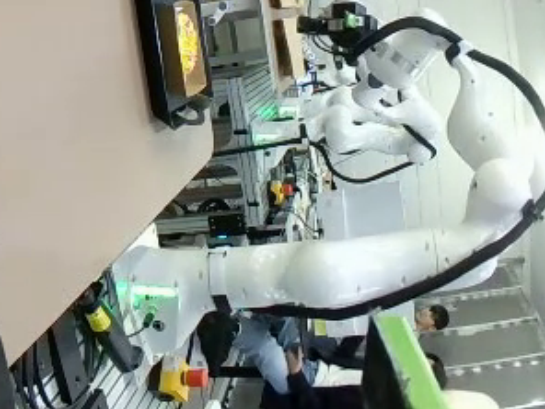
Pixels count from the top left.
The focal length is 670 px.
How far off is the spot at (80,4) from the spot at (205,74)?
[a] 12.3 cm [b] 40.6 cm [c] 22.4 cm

b

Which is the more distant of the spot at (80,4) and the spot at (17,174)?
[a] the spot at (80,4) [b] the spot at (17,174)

a

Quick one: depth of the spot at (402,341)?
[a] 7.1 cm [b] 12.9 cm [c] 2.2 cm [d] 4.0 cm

b

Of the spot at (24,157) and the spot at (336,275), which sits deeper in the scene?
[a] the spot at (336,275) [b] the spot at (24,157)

a

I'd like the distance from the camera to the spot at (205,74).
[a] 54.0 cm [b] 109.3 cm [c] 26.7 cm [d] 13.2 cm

b

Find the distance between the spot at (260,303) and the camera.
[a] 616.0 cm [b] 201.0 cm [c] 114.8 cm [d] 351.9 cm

c

